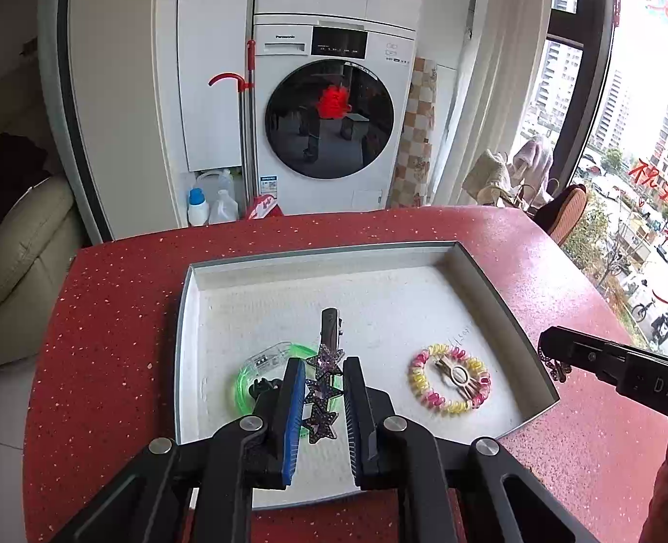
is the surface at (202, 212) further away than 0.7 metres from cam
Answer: Yep.
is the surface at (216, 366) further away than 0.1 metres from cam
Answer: Yep.
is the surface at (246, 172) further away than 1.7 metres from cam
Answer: Nope.
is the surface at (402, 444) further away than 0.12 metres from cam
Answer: Nope.
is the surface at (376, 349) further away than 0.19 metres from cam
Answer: Yep.
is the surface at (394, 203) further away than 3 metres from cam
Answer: Nope.
